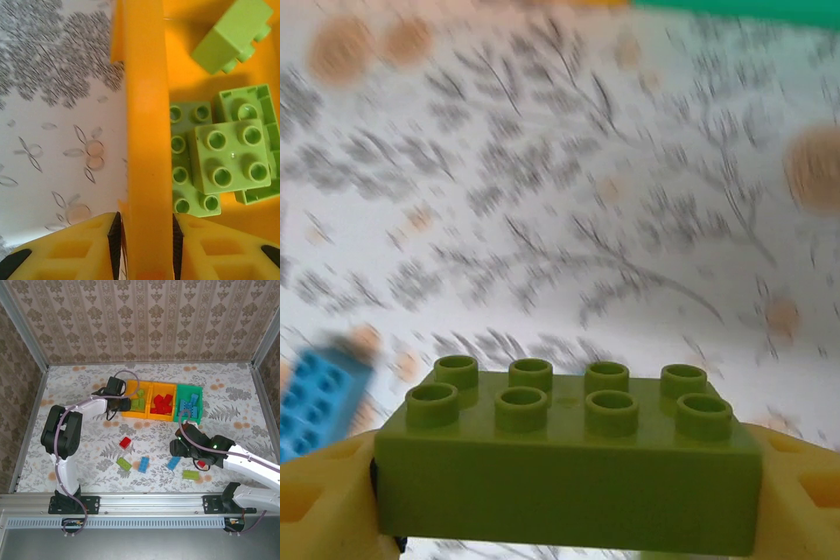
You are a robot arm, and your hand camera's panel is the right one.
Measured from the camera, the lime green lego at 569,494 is 7.3 centimeters away.
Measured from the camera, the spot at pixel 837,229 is 19.2 centimeters away.
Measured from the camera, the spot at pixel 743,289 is 19.8 centimeters away.
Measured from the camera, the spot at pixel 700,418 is 7.6 centimeters away.
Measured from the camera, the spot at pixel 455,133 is 23.3 centimeters away.
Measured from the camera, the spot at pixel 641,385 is 10.2 centimeters away.
